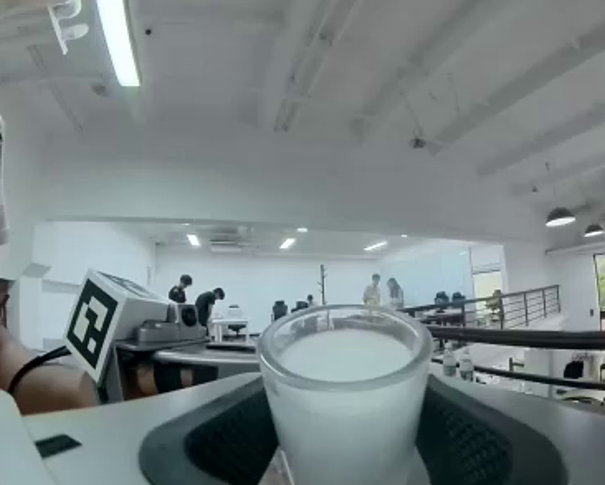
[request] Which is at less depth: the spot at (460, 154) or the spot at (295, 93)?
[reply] the spot at (295, 93)
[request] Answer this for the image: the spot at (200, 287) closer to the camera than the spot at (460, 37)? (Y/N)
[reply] N
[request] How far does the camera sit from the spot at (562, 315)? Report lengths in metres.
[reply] 4.67 m
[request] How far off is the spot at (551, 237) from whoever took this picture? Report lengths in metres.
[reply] 5.20 m
